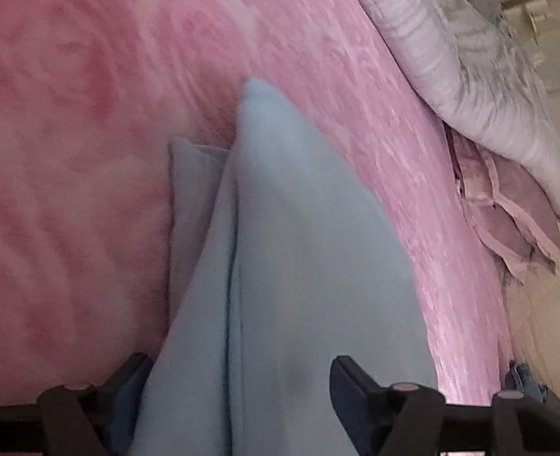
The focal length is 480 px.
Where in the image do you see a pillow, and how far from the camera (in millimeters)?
[449, 48], 810 millimeters

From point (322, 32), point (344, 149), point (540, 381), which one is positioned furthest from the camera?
point (540, 381)

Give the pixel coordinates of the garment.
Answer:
[254, 249]

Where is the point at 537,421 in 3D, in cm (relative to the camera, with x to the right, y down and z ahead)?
(5.2, 3.7, 8.1)

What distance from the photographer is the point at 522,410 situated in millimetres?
85

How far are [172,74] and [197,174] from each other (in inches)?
2.32

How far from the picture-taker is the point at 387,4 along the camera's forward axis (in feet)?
2.274

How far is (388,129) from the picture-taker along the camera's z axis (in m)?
0.618

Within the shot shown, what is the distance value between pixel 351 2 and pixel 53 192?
62.6cm

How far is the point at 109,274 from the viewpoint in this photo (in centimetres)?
15.0

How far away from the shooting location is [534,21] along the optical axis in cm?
178.0

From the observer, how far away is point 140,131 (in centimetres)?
18.6

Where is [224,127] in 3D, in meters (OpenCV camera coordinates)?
(-0.029, -0.052, 0.248)

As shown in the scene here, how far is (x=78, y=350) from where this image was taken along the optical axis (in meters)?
0.130

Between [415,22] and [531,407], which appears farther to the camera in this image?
[415,22]

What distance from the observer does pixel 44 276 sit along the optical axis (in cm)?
12.8

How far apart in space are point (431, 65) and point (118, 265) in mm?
774

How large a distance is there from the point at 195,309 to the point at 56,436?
0.080 meters

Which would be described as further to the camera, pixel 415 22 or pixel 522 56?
pixel 522 56
